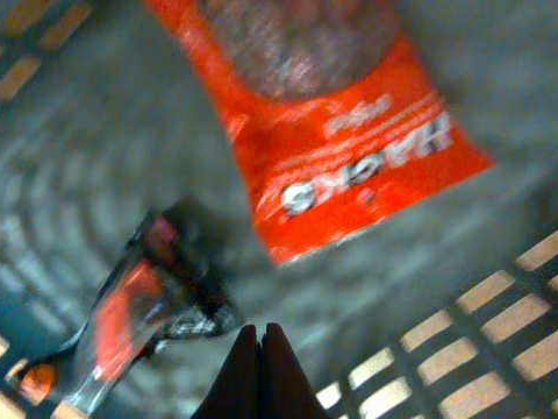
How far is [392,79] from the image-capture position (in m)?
0.190

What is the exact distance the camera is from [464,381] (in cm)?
18.7

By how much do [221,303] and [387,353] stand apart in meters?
0.103

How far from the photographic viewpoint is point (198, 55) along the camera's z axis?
0.613 feet

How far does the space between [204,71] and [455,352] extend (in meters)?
0.195

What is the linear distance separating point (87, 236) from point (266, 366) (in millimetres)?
187

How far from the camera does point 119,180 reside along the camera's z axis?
21.3 cm

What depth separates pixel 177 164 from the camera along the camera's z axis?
0.689 feet

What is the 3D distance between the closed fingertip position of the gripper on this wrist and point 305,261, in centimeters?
12.8

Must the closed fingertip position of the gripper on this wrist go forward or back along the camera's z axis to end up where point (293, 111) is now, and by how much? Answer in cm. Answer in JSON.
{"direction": "forward", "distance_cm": 9.7}

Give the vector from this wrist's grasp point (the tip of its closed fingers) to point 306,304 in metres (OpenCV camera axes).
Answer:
(0.021, 0.023, 0.132)

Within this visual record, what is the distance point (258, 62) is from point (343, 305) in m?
0.145

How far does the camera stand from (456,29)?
0.193m

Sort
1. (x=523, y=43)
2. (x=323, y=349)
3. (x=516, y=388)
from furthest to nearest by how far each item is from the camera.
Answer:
(x=323, y=349)
(x=523, y=43)
(x=516, y=388)

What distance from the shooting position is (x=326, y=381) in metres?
0.237

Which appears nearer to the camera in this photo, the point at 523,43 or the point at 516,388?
the point at 516,388

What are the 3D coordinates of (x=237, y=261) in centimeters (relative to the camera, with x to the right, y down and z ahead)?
(-2.4, 3.0, 22.2)

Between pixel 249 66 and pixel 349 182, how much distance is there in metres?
0.076

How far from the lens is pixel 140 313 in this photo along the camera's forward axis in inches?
8.04

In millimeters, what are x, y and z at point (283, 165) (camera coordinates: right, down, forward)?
(2, -22, 191)

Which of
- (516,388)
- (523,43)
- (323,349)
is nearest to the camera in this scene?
(516,388)

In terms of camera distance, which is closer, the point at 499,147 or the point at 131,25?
the point at 131,25

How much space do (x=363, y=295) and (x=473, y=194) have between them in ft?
0.273

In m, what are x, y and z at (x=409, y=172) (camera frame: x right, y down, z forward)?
(0.066, -0.019, 0.195)

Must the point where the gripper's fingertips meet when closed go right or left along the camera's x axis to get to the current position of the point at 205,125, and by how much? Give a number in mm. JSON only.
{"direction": "left", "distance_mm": 36}

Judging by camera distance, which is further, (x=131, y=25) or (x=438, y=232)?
(x=438, y=232)

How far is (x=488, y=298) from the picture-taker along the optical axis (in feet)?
0.689
